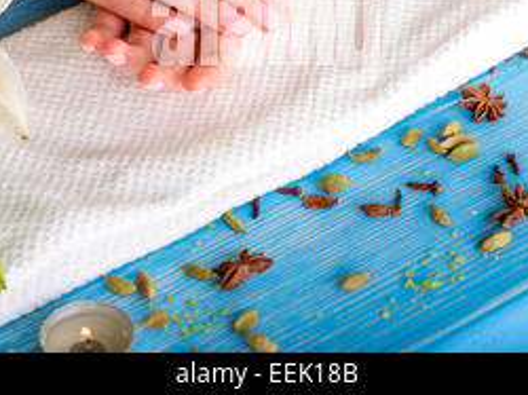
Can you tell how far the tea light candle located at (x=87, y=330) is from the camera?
65.5 centimeters.

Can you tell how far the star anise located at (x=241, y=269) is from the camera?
66.9 centimeters.

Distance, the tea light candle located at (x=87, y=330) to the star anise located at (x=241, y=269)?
7.1 centimeters.

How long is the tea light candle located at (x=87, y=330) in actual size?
3.9 centimeters.

